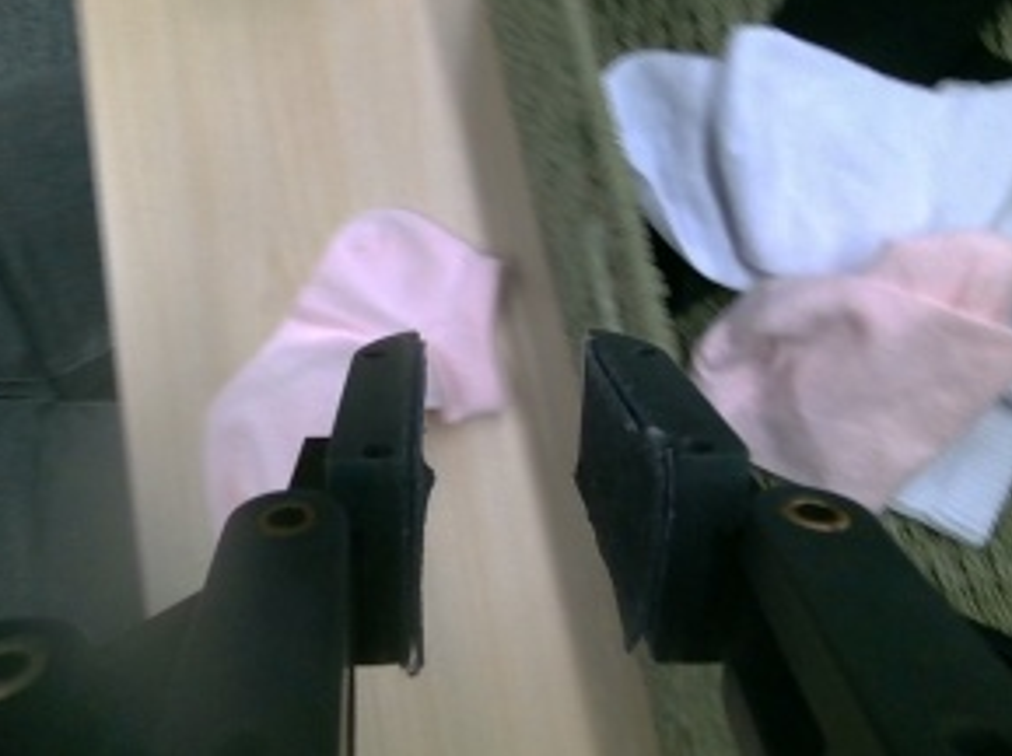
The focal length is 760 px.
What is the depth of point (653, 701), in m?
0.277
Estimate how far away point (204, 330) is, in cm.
31.5
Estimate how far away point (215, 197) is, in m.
0.322
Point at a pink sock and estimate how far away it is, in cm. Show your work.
Position in the image: (404, 278)
Edges: (216, 404), (499, 282)
Size in pixels = sqrt((499 - 216)^2 + (404 - 282)^2) = 308 px
True size ≈ 12.3 cm
Distance from the camera = focal length * true size / size in pixels = 760 * 12.3 / 308 = 30.4 cm
